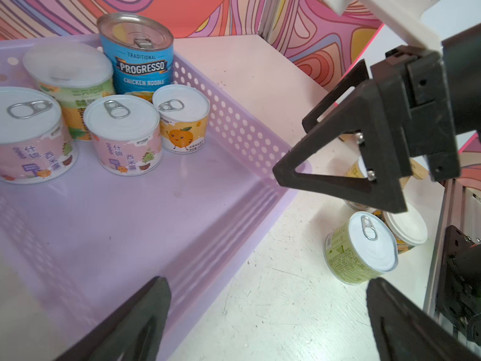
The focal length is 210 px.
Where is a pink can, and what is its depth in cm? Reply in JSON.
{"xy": [35, 159], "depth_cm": 20.9}
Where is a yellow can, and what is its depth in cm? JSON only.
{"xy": [360, 246], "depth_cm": 25.5}
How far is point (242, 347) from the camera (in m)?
0.21
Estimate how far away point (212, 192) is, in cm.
29.5
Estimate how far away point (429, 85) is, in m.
0.10
